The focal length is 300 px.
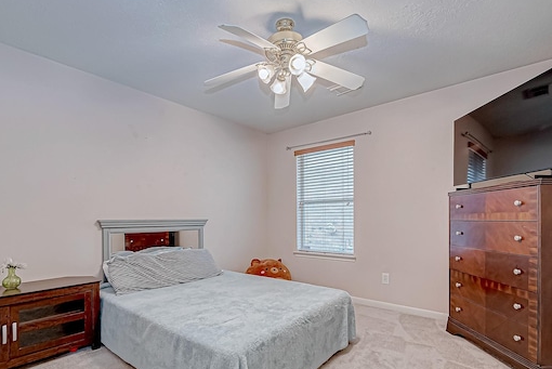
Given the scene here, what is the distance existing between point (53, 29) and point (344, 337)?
3161 mm

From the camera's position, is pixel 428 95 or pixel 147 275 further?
pixel 428 95

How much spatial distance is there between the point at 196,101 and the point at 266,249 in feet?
8.03

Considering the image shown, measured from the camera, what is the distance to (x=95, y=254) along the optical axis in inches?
110

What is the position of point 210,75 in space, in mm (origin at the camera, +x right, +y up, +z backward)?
(-617, 1023, -2841)

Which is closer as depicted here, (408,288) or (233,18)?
(233,18)

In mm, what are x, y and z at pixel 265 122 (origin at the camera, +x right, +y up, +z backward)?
(-150, 873, -4315)

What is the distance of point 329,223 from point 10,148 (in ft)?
11.3

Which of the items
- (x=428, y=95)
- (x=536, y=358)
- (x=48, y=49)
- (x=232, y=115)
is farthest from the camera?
(x=232, y=115)

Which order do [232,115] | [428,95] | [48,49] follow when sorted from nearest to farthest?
[48,49] < [428,95] < [232,115]

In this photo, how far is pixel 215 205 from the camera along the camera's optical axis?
3.99 meters

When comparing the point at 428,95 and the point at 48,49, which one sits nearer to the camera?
the point at 48,49

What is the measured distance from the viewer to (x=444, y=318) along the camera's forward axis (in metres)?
3.11

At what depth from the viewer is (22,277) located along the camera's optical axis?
2.33 m

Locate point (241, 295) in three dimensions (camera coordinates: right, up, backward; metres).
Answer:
(-0.28, -0.91, -2.43)

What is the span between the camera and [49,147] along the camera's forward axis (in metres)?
2.55

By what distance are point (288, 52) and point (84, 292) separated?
2.35 metres

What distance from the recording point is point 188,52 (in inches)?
96.6

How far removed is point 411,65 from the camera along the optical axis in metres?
2.72

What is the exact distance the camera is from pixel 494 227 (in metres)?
2.38

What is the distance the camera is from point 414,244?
133 inches

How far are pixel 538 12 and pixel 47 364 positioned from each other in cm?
410

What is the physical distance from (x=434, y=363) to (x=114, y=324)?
2.39 meters
